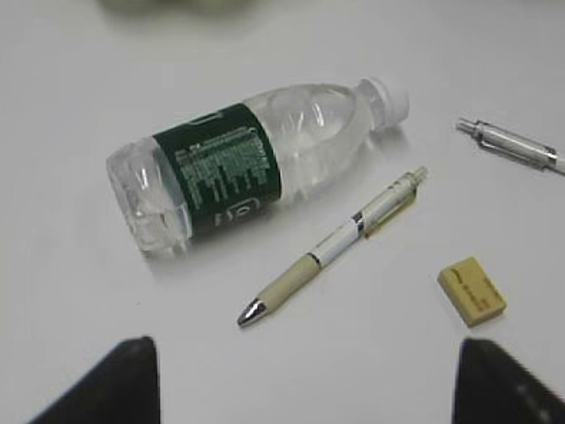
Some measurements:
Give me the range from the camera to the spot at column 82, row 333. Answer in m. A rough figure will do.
~0.37 m

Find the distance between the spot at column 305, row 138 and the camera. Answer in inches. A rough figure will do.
~15 in

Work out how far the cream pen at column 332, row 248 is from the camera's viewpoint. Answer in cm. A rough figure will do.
~39 cm

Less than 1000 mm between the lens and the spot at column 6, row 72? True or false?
true

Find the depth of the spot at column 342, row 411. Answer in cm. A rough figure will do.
~35 cm

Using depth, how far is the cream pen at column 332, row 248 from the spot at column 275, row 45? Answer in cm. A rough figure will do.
~17 cm

